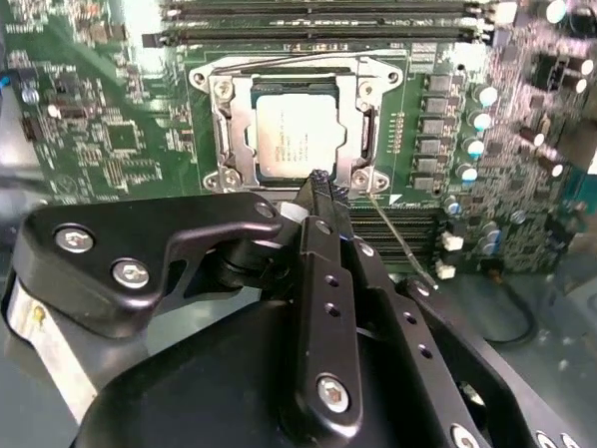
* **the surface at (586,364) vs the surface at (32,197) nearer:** The surface at (586,364).
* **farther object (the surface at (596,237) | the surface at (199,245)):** The surface at (596,237).
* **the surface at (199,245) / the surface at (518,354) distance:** 18 cm.
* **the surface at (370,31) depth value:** 18 cm.
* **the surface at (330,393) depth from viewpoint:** 6 cm.
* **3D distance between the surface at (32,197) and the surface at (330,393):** 25 cm.
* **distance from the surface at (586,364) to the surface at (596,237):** 7 cm.
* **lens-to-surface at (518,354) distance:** 20 cm.
